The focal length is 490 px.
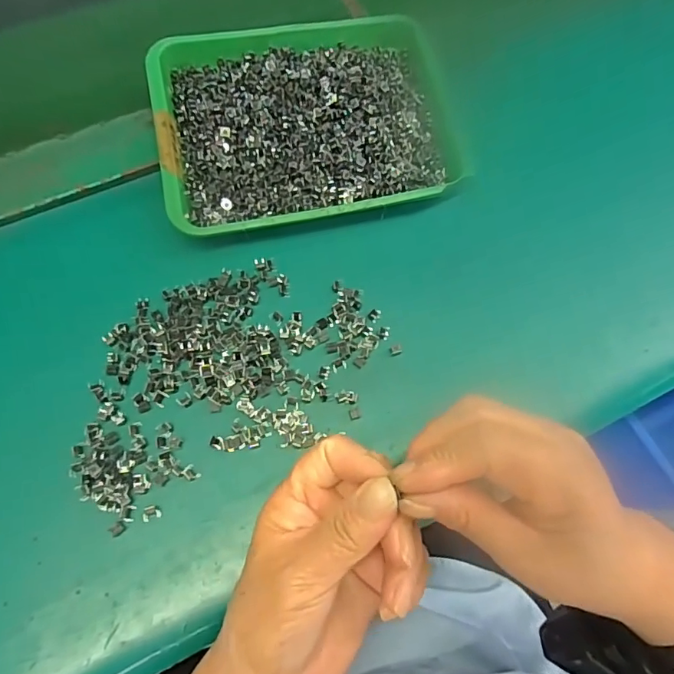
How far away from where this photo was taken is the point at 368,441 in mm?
298

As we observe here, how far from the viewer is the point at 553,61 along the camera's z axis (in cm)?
78.3

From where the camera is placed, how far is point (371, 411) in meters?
0.304

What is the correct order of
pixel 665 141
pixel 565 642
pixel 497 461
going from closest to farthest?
pixel 497 461, pixel 565 642, pixel 665 141

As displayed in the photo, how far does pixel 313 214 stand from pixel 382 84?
0.402 feet

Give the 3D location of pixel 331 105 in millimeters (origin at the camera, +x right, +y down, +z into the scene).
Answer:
(-4, -171, 361)

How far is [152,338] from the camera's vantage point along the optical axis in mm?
312

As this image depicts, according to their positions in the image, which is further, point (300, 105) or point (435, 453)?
point (300, 105)

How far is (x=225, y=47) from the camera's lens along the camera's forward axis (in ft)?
1.228

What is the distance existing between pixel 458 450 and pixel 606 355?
0.748m

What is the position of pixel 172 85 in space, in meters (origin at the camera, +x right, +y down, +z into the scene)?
(-0.126, -0.192, 0.373)

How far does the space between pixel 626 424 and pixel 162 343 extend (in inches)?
31.43

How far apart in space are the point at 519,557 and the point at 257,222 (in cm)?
24.7

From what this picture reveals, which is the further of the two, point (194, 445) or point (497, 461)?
point (194, 445)

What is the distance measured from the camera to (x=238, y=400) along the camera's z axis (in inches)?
11.75

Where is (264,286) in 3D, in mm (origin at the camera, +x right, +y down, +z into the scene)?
(-49, -34, 330)

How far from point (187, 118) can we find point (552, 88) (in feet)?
2.242

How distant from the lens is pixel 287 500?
229 mm

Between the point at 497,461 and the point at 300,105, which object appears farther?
the point at 300,105

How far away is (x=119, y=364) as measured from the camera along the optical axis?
305 mm

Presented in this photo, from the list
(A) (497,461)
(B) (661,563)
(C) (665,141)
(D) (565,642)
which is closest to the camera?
(A) (497,461)

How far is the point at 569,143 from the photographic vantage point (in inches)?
31.63

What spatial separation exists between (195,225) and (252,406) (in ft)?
0.428
